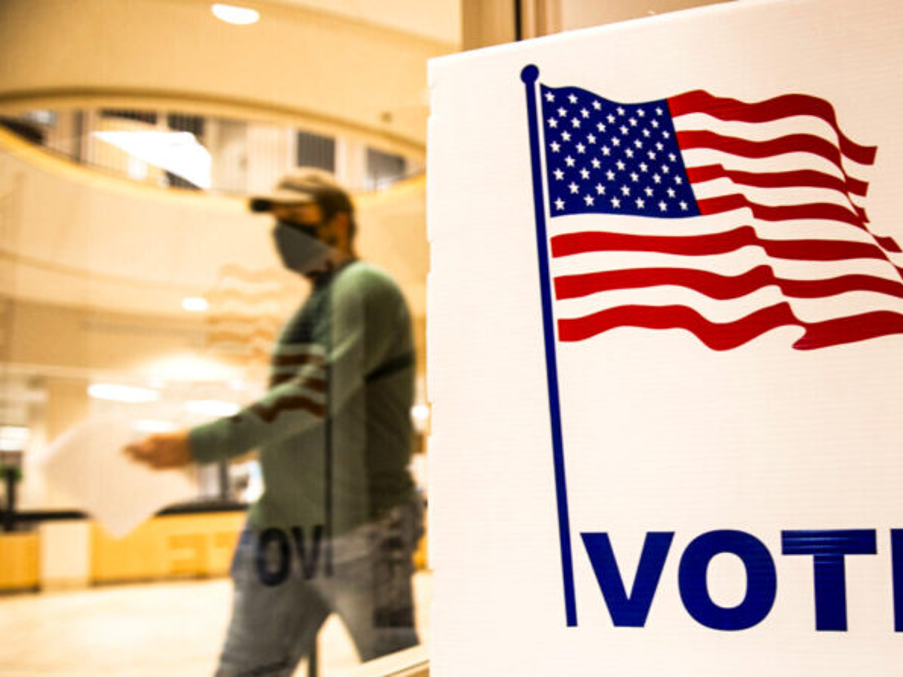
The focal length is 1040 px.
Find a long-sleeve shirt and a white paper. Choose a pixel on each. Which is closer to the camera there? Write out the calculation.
Long-sleeve shirt: pixel (359, 409), depth ≈ 248.7 cm
White paper: pixel (111, 476), depth ≈ 191.2 cm
Comparison: 191.2 < 248.7
Closer to the camera: white paper
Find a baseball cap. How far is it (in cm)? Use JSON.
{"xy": [305, 193], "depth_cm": 264.2}
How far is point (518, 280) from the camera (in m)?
1.108
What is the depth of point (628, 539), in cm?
106.3
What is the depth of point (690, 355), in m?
1.058
